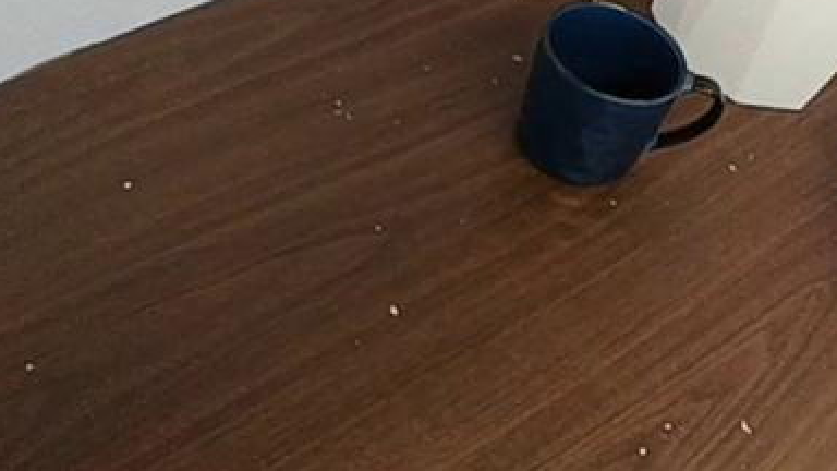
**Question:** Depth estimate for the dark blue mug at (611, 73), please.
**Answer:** 46.2 cm

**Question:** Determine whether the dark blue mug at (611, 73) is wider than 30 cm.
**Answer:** no

